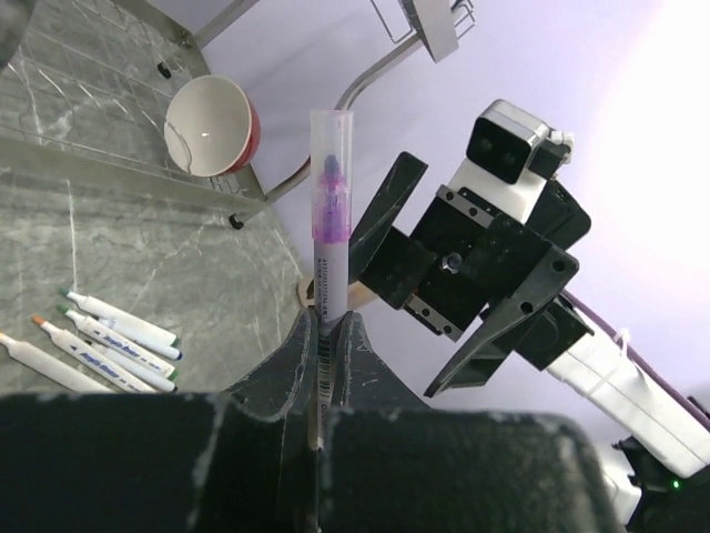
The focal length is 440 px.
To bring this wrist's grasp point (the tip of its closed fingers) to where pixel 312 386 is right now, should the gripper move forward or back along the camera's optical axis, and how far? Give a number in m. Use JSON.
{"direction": "back", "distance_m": 0.066}

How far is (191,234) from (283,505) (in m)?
0.499

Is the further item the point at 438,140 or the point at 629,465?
the point at 438,140

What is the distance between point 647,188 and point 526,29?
0.299m

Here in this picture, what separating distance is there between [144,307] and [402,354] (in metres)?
0.485

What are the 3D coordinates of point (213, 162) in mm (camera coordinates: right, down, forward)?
(-168, -128, 519)

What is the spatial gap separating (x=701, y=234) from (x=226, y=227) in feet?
2.195

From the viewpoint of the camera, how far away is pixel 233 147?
1.698ft

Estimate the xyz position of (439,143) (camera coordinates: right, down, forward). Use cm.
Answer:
(14.2, -20.7, 71.4)

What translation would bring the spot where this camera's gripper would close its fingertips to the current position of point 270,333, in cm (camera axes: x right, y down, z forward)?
(-10.3, 6.6, 41.8)

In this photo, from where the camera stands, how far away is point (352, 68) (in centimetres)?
74.9

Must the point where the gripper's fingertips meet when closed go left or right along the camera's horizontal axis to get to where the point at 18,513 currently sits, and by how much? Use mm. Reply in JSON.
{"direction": "left", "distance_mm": 17}

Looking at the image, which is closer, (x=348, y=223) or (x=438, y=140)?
(x=348, y=223)

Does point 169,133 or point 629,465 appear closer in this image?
point 629,465

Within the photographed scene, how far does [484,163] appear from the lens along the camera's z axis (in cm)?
29.4

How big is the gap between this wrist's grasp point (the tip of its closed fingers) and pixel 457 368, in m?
0.112

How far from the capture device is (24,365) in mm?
290

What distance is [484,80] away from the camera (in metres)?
0.682

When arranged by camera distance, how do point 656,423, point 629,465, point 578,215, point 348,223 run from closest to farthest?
point 348,223 < point 578,215 < point 656,423 < point 629,465

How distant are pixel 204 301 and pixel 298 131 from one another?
0.424 meters

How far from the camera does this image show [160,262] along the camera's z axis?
45.2 centimetres

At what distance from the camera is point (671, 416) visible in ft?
1.260

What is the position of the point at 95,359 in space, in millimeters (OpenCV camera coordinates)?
(-196, 68, 327)

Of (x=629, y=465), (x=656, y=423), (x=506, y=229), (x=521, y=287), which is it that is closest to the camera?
(x=521, y=287)

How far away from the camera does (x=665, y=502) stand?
1.321 feet

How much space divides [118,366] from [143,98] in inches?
15.53

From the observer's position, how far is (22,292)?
1.022 ft
